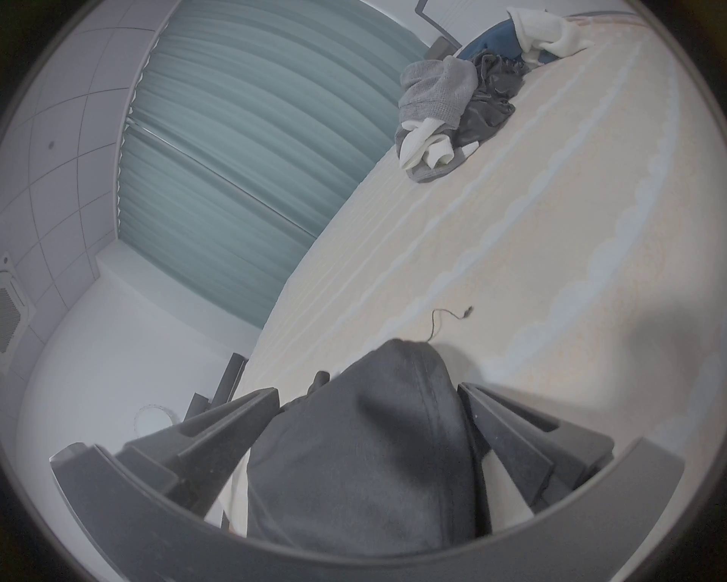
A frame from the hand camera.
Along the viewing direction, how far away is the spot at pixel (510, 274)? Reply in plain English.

Approximately 101 mm.

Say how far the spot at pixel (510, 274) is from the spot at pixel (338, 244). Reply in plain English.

It's about 503 mm.

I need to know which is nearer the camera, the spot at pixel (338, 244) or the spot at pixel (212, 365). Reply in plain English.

I'd say the spot at pixel (338, 244).

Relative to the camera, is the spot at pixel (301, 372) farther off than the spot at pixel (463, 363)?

Yes.

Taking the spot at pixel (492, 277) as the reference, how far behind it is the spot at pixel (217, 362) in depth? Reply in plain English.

By about 1890 mm.

